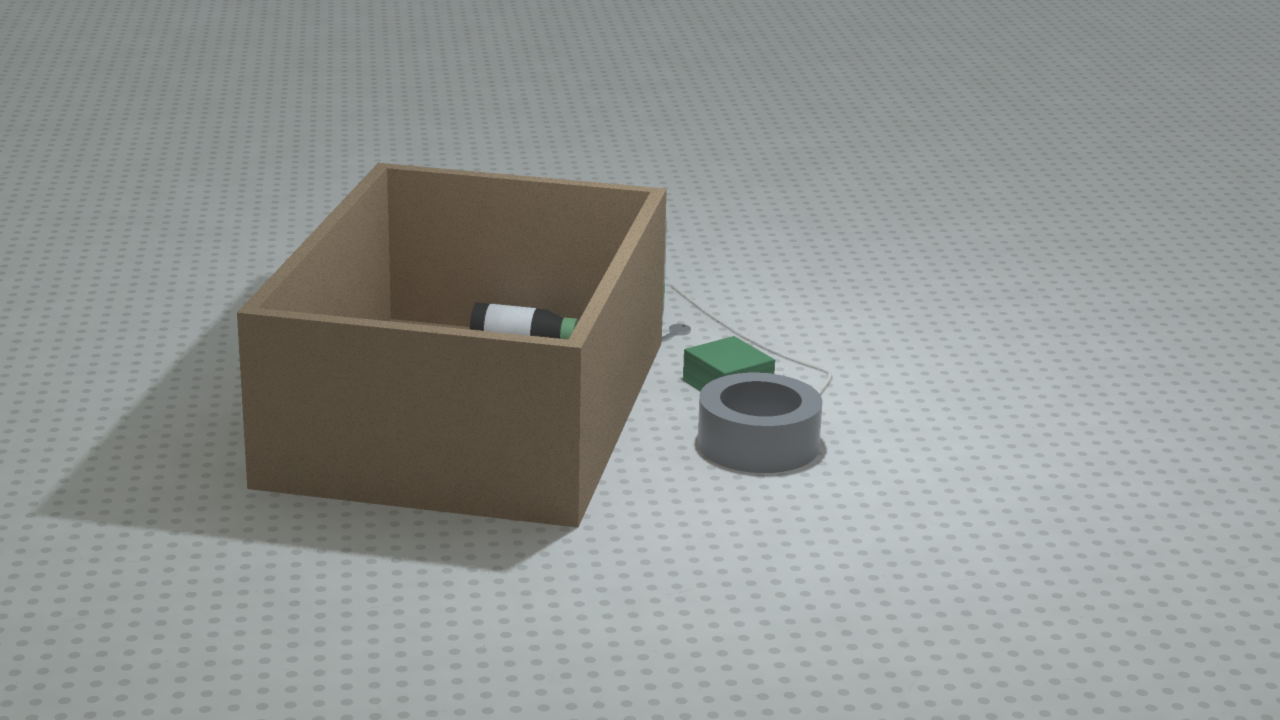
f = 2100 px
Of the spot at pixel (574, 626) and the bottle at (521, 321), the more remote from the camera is the bottle at (521, 321).
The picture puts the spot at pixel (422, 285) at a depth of 7.1 feet.
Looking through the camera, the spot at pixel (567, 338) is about 6.9 feet away.
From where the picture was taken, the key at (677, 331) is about 7.2 feet away.
